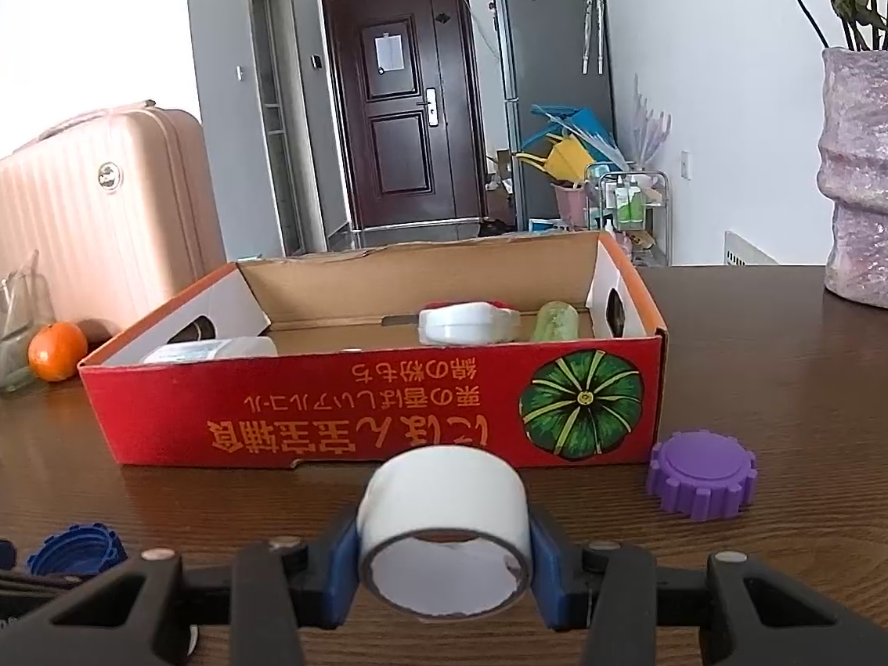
To grasp the white tape roll at (441,517), what opening width is needed? A rough figure will do. Tell me briefly.
Answer: 4 centimeters wide.
